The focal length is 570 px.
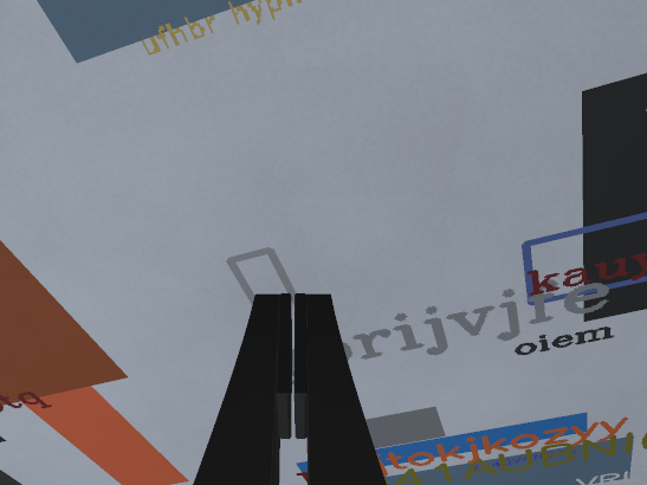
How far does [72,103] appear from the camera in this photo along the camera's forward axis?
3.38 inches

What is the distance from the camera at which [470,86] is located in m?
0.09

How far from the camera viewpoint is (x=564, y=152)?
96 millimetres

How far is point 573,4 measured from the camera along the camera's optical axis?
79 millimetres

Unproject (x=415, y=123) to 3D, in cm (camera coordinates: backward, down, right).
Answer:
(-9.1, -1.9, 1.5)

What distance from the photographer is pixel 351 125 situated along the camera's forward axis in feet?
0.30

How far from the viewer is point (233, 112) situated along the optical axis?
0.289ft

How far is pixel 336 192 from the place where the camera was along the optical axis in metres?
0.10

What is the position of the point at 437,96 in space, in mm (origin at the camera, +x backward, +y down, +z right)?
(-88, -22, 17)

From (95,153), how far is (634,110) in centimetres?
8.6

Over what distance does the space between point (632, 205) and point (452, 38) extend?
0.05m

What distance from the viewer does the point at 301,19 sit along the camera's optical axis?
0.08 meters

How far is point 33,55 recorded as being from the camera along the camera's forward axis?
8.1 centimetres

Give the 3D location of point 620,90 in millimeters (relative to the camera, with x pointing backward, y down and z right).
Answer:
(-88, -23, 45)

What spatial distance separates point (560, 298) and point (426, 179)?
0.04 metres

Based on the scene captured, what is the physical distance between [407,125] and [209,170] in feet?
0.11

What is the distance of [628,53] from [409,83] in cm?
3.2

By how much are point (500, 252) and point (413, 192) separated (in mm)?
24
